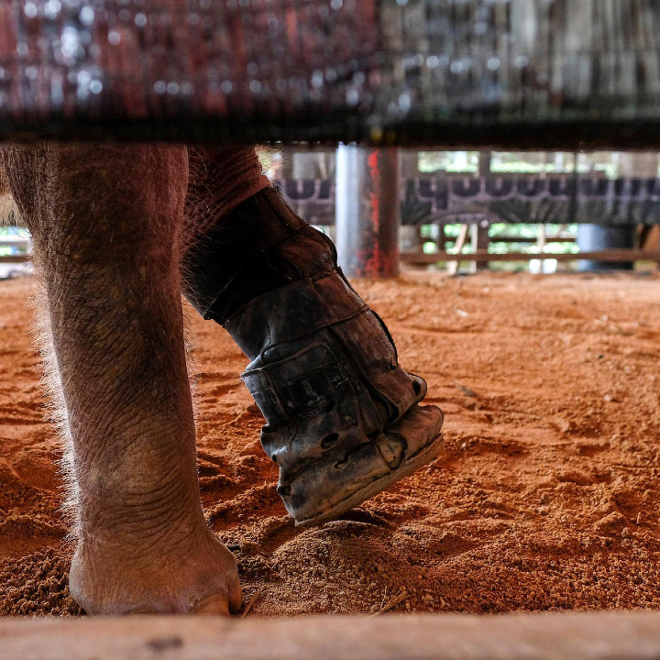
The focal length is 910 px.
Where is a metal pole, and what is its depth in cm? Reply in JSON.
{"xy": [368, 211], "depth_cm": 359.4}
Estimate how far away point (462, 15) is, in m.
0.434
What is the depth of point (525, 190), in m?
5.383
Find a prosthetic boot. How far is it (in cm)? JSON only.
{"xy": [312, 361], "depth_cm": 92.3}
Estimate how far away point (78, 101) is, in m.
0.438
